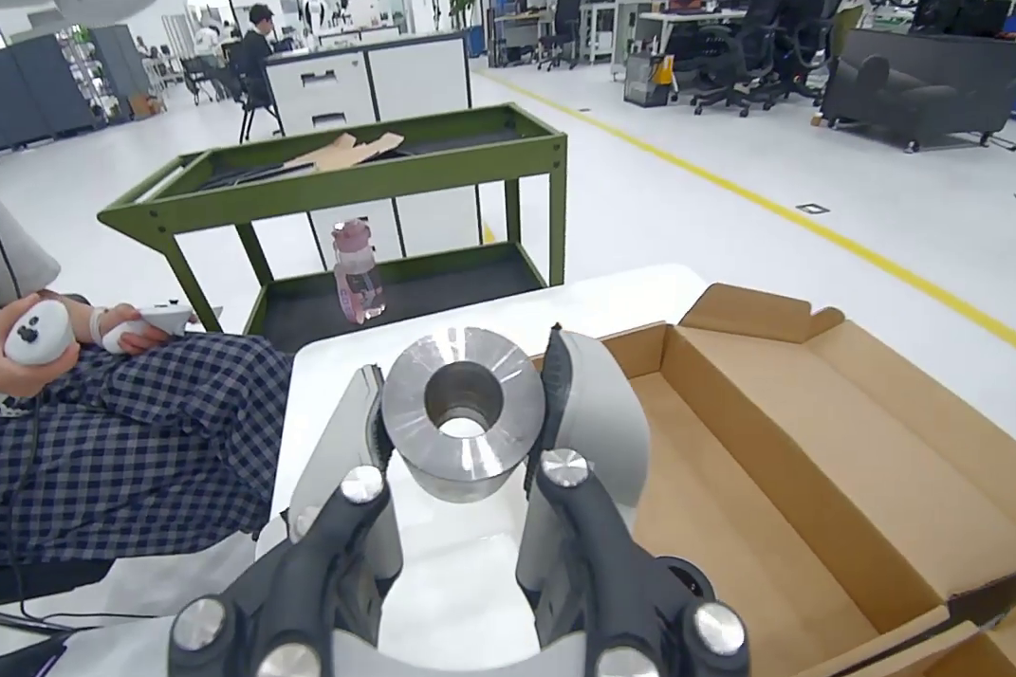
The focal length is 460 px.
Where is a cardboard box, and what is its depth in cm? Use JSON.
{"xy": [841, 500], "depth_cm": 30.4}
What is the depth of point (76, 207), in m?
3.08
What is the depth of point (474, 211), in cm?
207.4
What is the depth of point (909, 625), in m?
0.24
